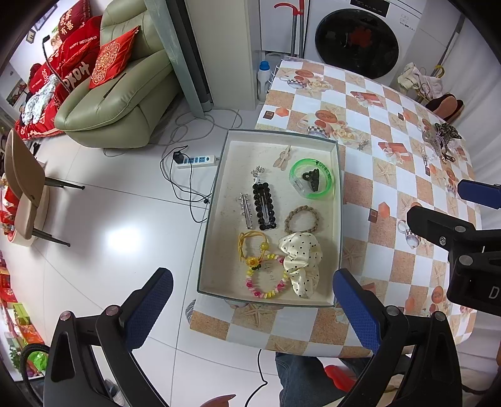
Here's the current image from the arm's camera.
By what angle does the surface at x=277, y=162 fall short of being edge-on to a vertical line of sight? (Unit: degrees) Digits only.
87

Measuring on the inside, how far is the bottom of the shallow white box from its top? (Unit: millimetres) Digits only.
24

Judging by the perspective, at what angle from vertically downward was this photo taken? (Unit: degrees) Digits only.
19

